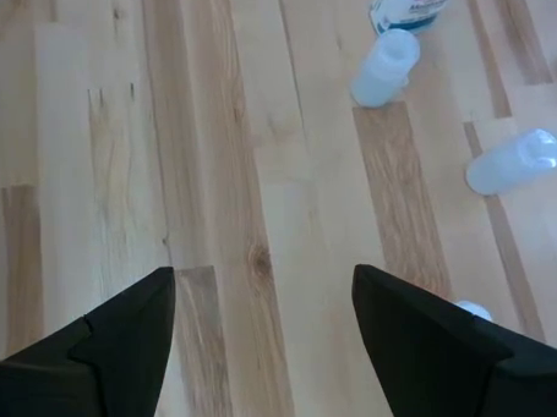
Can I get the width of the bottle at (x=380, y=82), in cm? 3.4 cm.
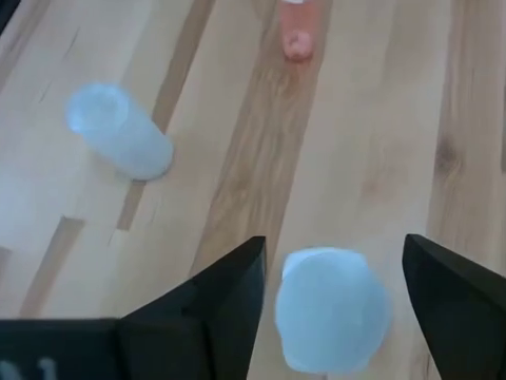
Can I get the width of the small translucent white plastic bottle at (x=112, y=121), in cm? 3.2 cm.
